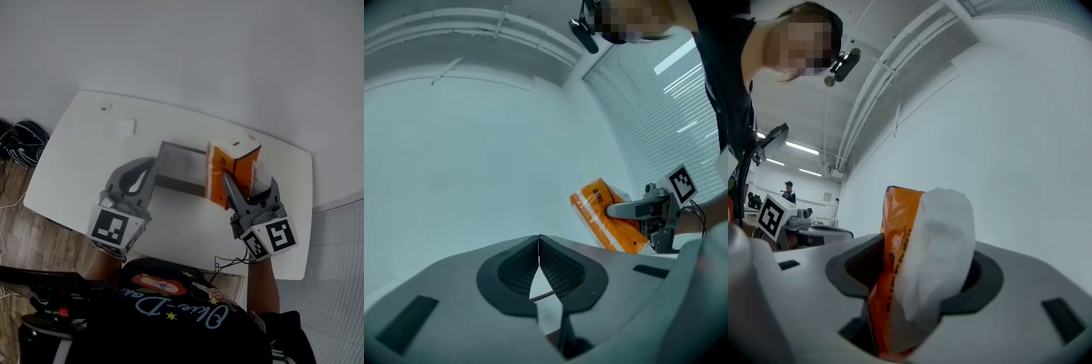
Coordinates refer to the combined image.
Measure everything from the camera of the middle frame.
[INFO] larger camera distance the packet seen at (601, 213) or pixel (516, 217): pixel (516, 217)
[INFO] pixel (630, 145) observed depth: 0.636 m
[INFO] nearer the camera, pixel (579, 126) or pixel (452, 201): pixel (452, 201)
